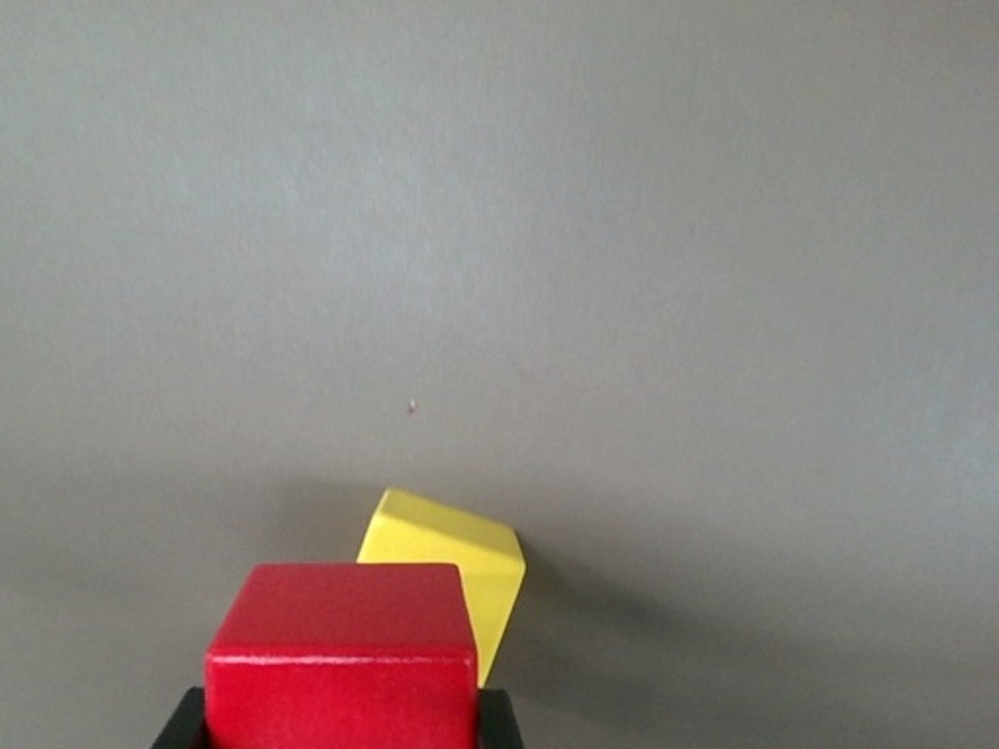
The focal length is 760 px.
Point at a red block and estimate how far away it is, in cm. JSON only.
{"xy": [343, 720], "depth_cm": 13.5}
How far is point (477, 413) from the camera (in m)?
0.274
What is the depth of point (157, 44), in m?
0.267
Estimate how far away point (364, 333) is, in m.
0.274
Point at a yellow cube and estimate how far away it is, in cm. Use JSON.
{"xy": [477, 552], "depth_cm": 23.5}
